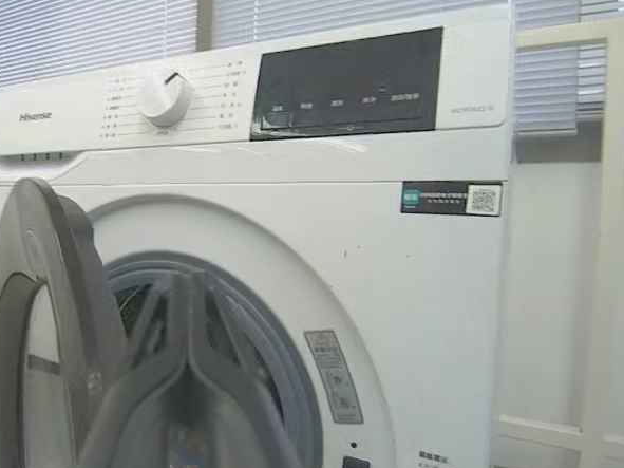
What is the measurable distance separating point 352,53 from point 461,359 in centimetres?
20.3

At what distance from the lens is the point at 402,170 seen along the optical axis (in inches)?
13.64

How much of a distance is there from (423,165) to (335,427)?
0.625ft

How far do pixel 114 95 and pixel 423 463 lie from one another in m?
0.337

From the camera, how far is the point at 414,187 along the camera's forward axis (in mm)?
347

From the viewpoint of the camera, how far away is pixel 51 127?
0.393m

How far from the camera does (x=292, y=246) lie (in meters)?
0.372

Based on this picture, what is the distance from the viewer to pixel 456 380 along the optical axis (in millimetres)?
361

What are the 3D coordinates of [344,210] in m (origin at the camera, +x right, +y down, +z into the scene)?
(0.020, -0.016, 0.360)

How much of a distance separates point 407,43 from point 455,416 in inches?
9.23

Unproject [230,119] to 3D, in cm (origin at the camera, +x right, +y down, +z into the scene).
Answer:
(-5.6, -8.1, 36.2)

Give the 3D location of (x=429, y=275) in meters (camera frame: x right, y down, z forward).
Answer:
(0.069, 0.025, 0.355)

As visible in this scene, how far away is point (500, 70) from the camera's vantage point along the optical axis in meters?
0.335

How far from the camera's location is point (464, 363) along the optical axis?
0.358 meters

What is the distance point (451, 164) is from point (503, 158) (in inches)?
1.07

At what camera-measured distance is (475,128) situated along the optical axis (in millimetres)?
337

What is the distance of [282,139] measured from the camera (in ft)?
1.178

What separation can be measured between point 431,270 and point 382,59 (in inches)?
5.34
